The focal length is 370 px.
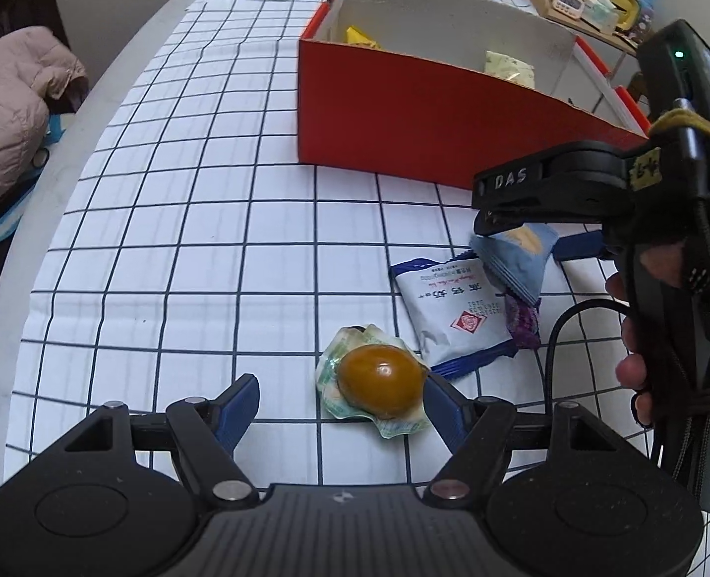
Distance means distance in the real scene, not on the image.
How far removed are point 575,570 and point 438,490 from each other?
1.20 inches

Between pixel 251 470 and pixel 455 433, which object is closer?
pixel 455 433

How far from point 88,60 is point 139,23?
0.23 meters

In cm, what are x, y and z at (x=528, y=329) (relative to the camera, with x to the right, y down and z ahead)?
(11.3, 2.7, 22.2)

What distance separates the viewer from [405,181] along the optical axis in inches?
11.19

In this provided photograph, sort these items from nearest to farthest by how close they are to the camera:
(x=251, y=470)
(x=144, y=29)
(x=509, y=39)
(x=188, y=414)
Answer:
(x=188, y=414) < (x=251, y=470) < (x=509, y=39) < (x=144, y=29)

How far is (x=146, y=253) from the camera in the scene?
0.751 feet

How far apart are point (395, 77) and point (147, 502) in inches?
9.21

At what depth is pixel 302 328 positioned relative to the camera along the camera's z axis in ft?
0.71

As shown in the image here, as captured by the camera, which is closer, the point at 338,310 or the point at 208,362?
the point at 208,362

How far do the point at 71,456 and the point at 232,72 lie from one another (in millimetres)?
406

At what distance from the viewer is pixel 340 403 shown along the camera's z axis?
0.610 feet

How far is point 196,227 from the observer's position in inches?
9.56

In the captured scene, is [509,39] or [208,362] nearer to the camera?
[208,362]

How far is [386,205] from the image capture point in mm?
270

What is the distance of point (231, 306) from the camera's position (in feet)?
0.72

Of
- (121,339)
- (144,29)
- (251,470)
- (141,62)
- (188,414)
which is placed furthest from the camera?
(144,29)

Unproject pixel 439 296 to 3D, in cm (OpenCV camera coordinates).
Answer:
(5.1, 0.5, 21.8)

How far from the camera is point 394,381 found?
176mm

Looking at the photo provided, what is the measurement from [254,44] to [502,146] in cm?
33.7

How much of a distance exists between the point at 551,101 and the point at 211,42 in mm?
421

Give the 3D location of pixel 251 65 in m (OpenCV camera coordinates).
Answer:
(-0.115, -0.253, 0.354)

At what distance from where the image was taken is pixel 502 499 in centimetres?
5.5
